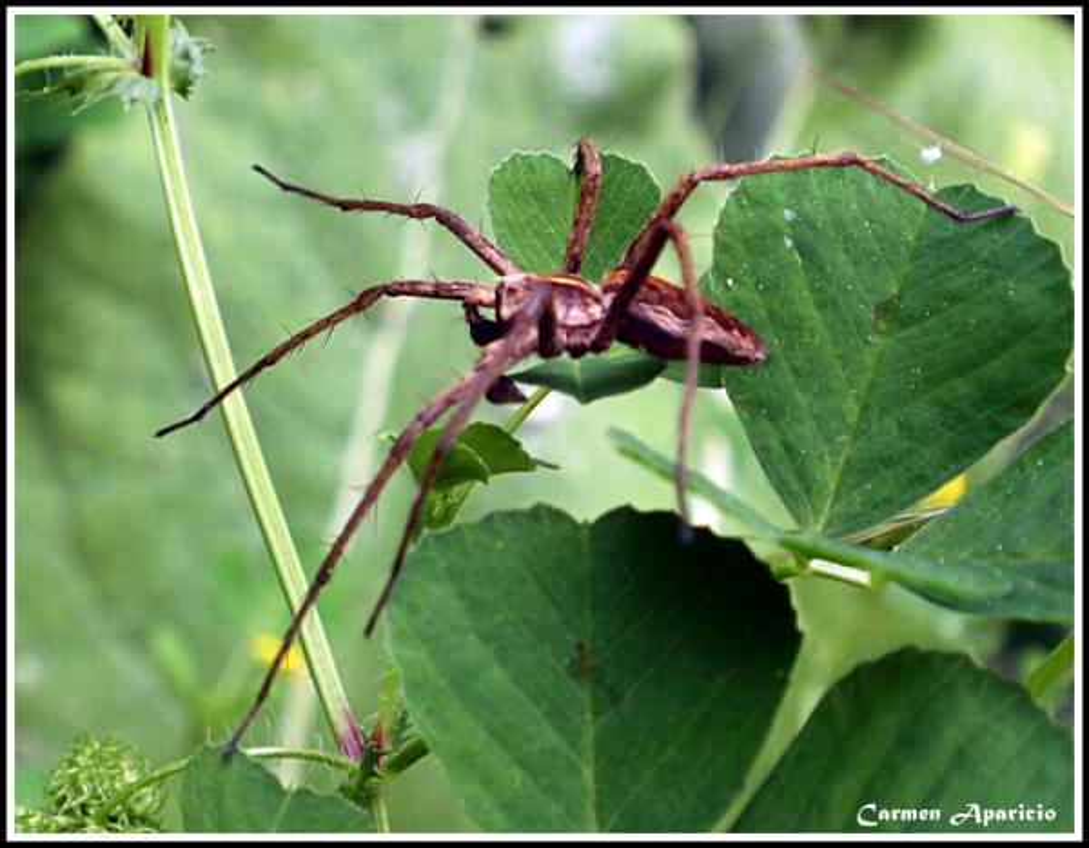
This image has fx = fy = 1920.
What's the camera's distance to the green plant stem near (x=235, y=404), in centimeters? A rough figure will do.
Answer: 8 cm
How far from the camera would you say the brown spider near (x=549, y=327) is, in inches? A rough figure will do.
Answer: 3 in
